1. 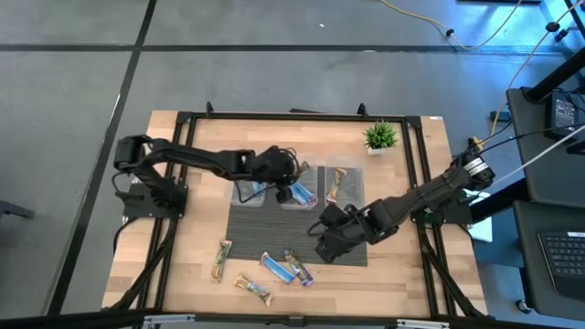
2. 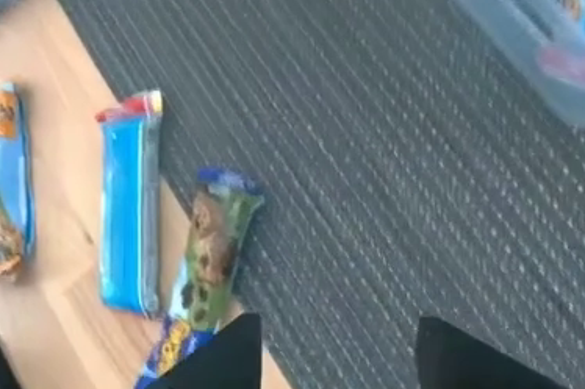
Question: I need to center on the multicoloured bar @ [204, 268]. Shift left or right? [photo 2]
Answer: left

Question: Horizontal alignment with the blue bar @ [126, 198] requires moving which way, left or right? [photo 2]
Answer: left

